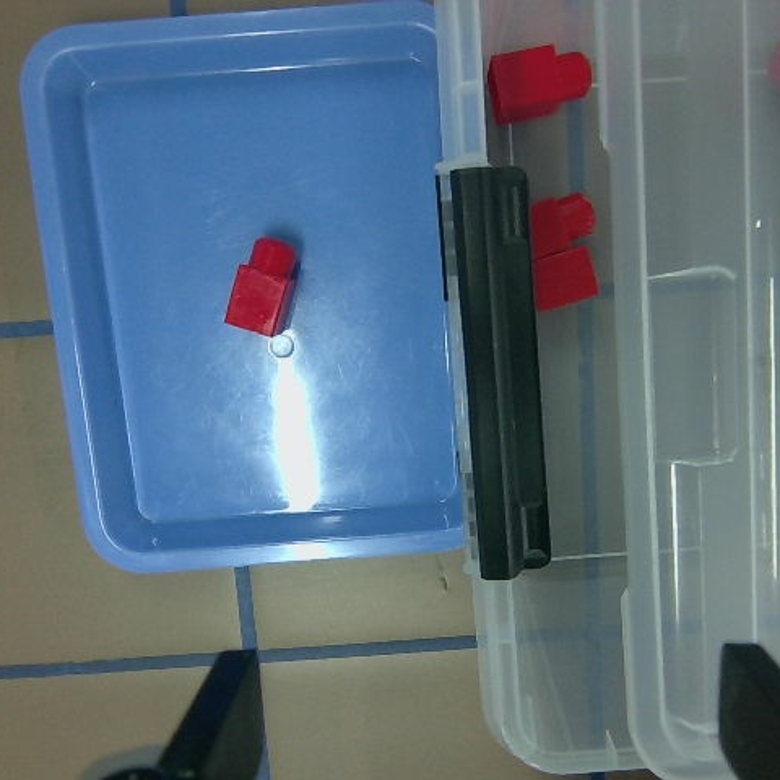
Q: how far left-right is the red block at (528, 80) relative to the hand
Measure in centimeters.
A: right by 4.4
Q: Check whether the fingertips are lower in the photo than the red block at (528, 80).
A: yes
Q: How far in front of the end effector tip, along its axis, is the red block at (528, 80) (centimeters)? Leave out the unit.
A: 29.6
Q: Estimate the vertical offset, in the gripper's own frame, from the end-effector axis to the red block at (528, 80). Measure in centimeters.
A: up by 20.4
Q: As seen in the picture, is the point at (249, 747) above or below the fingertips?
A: below
